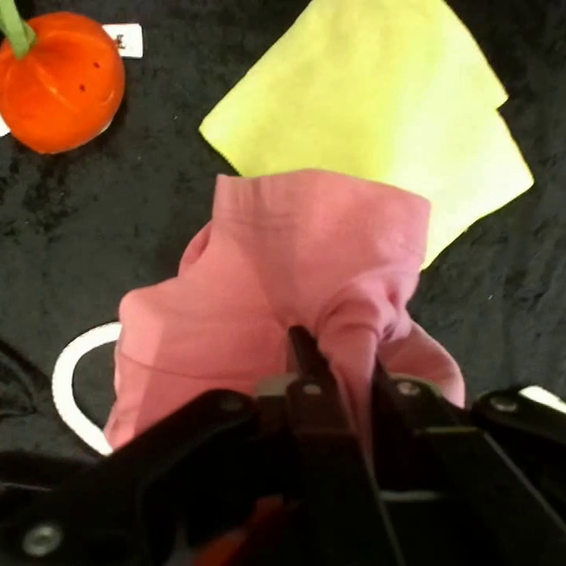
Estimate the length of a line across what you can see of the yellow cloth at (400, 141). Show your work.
True size: about 19.7 cm
Endpoints: (284, 35), (482, 216)
Size in pixels = sqrt((482 - 284)^2 + (216 - 35)^2) = 268 px
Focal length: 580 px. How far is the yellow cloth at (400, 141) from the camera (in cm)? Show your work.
Distance from the camera = focal length * true size / size in pixels = 580 * 19.7 / 268 = 42.6 cm
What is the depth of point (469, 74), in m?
0.39
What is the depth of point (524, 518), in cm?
8.0
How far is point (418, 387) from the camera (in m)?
0.13
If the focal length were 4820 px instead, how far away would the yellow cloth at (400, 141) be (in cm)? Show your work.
Distance from the camera = focal length * true size / size in pixels = 4820 * 19.7 / 268 = 354.3 cm
